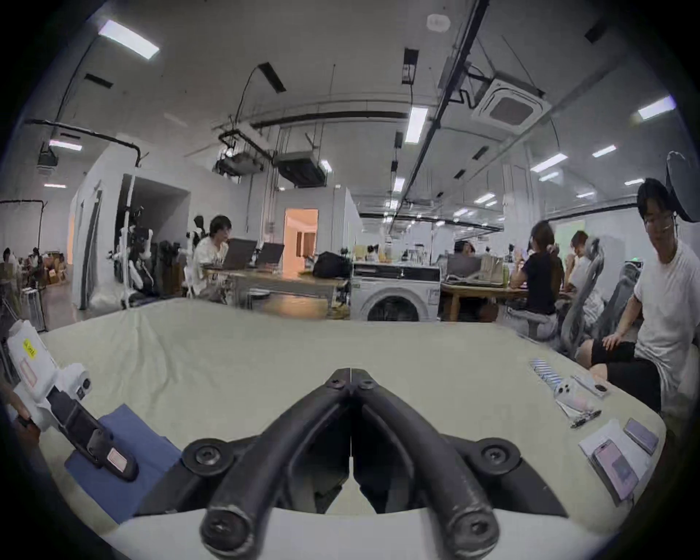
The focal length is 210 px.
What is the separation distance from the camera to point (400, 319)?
4.496ft

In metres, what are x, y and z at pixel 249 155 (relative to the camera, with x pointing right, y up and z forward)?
(-2.710, 3.368, 4.496)

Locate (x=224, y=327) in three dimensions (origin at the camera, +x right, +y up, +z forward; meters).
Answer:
(-0.505, -0.189, 0.726)

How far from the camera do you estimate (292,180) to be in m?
5.486

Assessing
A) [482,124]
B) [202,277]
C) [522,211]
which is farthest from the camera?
[522,211]

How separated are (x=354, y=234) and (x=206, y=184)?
5.327 metres

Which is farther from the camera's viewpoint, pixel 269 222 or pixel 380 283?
pixel 269 222

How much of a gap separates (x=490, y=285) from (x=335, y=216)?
17.985 feet

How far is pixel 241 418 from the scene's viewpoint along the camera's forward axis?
288 mm

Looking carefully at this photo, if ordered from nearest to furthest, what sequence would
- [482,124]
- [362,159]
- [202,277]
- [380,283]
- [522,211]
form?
[380,283]
[202,277]
[482,124]
[522,211]
[362,159]

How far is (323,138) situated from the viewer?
585.4cm

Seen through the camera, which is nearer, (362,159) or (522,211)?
(522,211)

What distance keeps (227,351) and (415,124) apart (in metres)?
4.173

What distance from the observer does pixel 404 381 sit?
464 millimetres

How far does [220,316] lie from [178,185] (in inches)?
180.76

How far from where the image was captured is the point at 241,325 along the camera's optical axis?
2.558ft

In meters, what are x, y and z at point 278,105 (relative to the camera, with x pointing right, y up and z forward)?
(-1.693, 4.152, 3.581)

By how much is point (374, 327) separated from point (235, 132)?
502.4cm

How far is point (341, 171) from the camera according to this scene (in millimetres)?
7648

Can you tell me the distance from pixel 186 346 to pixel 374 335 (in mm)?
685

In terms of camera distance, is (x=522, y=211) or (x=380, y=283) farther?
(x=522, y=211)

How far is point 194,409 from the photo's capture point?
26.7 centimetres

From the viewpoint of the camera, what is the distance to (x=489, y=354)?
59.6 cm
